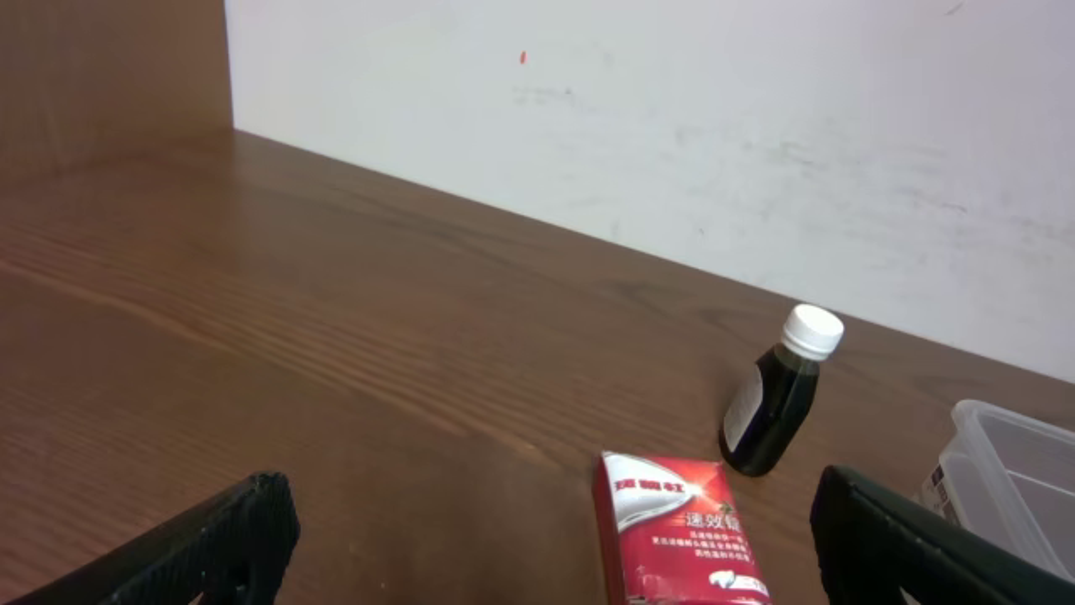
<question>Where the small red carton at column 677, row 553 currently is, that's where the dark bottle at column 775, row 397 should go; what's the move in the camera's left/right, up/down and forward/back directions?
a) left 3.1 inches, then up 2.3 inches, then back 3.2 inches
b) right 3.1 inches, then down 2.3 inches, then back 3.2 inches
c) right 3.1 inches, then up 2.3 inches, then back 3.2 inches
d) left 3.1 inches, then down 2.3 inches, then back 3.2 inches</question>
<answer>d</answer>
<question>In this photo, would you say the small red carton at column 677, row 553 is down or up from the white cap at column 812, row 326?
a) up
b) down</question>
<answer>b</answer>
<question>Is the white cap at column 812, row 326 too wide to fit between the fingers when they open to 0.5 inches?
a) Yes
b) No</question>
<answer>a</answer>
